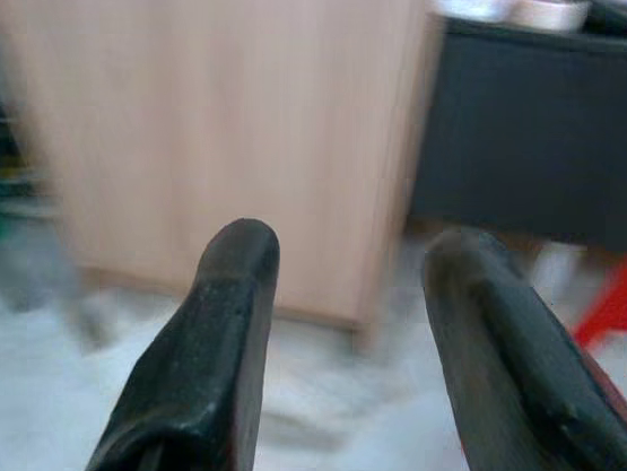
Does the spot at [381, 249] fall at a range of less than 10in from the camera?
Nope.
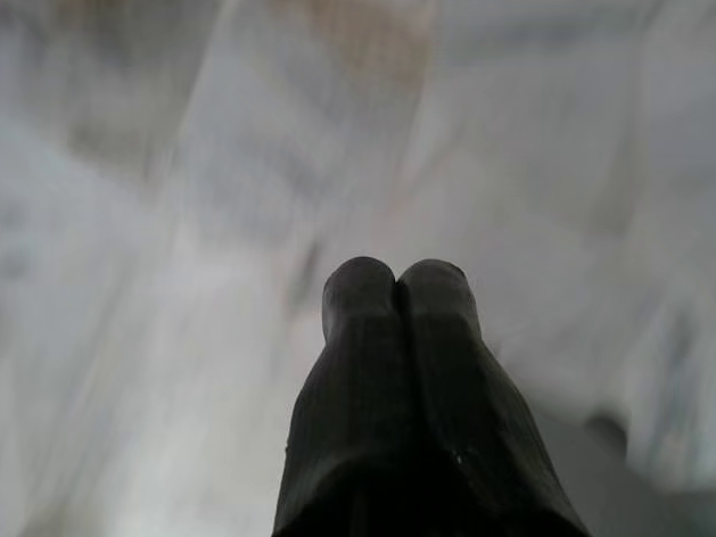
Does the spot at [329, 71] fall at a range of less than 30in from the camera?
Yep.
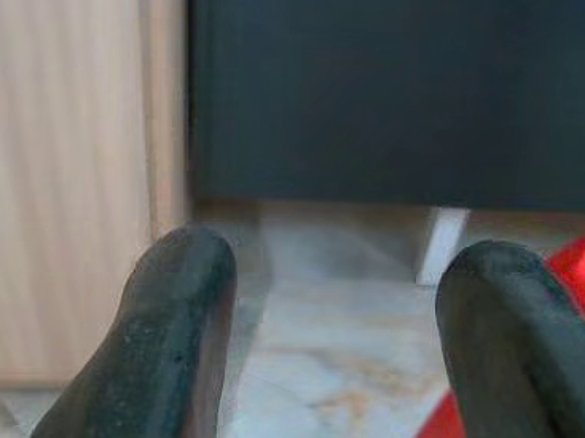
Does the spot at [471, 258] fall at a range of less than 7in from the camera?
Yep.
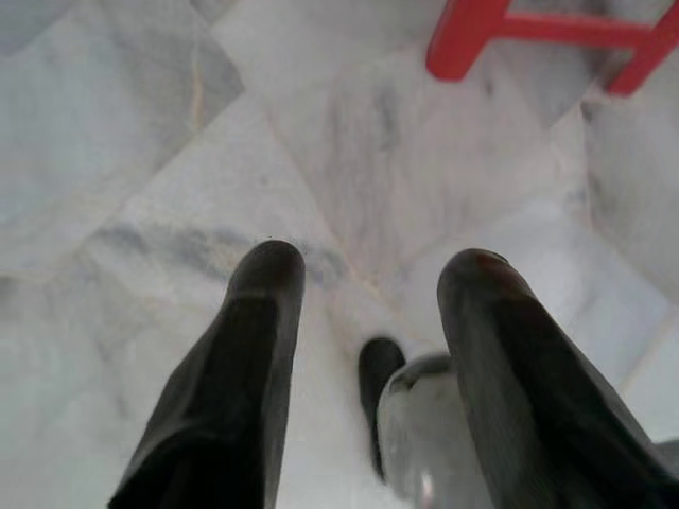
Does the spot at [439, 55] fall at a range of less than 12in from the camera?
Nope.
